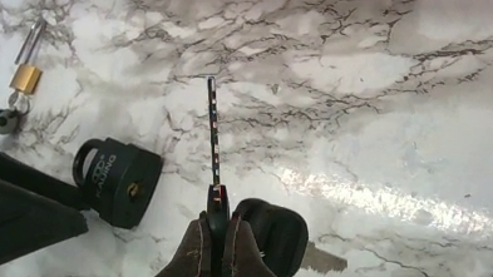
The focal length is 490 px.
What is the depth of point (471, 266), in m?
0.220
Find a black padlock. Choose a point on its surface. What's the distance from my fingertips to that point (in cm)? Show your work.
Where the fingertips would meet: pixel (224, 233), depth ≈ 14.9 cm
Black padlock: pixel (117, 184), depth ≈ 33.0 cm
Ahead = object depth - fingertip depth = 33.0 - 14.9 = 18.1 cm
Right of the fingertips ≈ -7.9 cm
Down from the fingertips ≈ -0.8 cm
Total distance = √(ahead² + right² + down²) = √(18.1² + (-7.9)² + (-0.8)²) = 19.8 cm
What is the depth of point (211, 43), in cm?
35.4
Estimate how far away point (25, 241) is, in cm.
28.5
